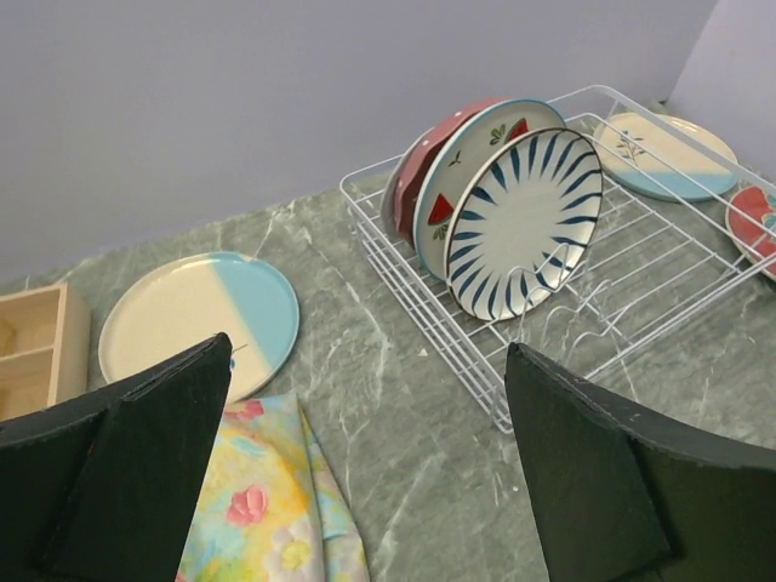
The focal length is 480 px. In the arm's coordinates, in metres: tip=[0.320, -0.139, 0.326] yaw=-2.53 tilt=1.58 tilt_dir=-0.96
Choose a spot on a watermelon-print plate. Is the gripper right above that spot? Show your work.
Watermelon-print plate: pixel (507, 120)
Going straight down, the gripper lands at: (374, 558)
Error right in the picture ≈ 0.120 m
Error up in the picture ≈ 0.335 m
Picture right, in the arm's axes = (cos(yaw), sin(yaw)) = (cos(-2.53), sin(-2.53)) = (-0.819, -0.574)
Picture up, in the arm's axes = (-sin(yaw), cos(yaw)) = (0.574, -0.819)
Move = error right · picture right + error up · picture up = 0.120 · (-0.819, -0.574) + 0.335 · (0.574, -0.819) = (0.094, -0.343) m
Target = tip + move = (0.320, -0.139) + (0.094, -0.343) = (0.414, -0.482) m
Distance to move = √(0.094² + (-0.343)²) = 0.356 m
Lined up (within 0.02 m)? 0.356 ≥ 0.02, so no
